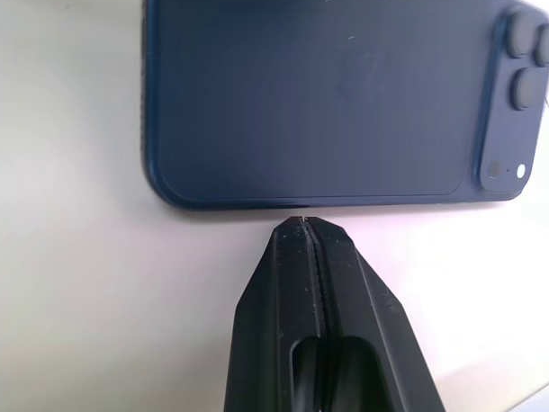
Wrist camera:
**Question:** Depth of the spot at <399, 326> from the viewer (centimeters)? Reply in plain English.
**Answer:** It's roughly 6.2cm from the lens.

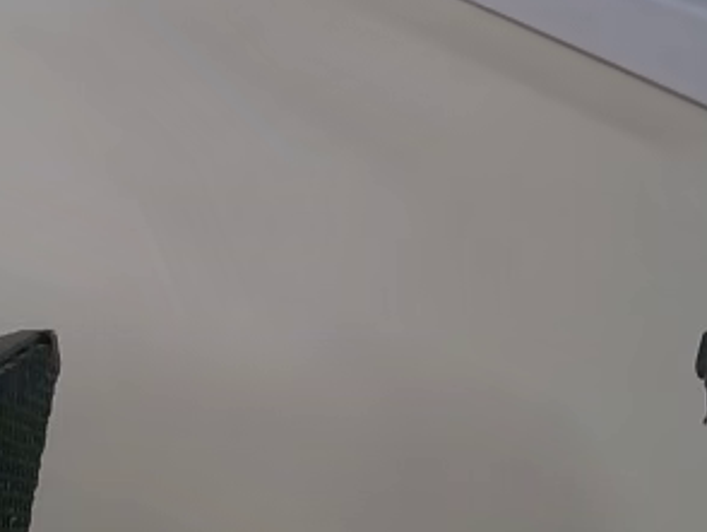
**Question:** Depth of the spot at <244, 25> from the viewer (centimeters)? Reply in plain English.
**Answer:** It's roughly 23.1cm from the lens.

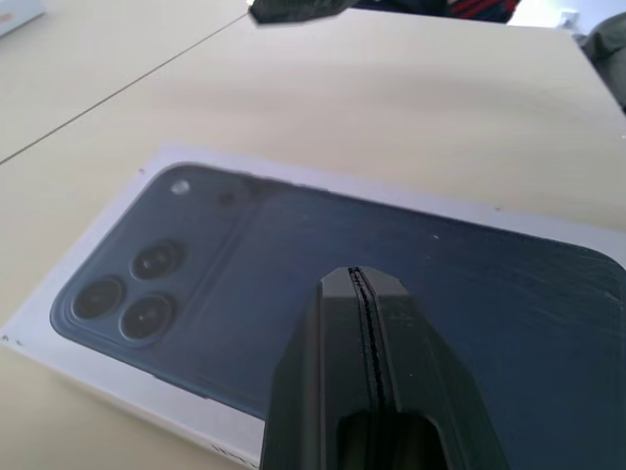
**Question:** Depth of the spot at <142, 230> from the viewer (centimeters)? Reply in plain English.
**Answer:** It's roughly 15.6cm from the lens.

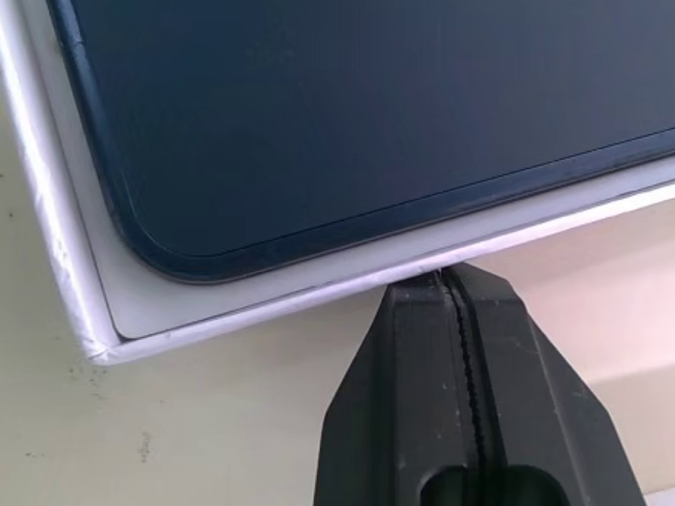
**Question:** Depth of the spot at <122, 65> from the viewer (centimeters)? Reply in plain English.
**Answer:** It's roughly 8.6cm from the lens.

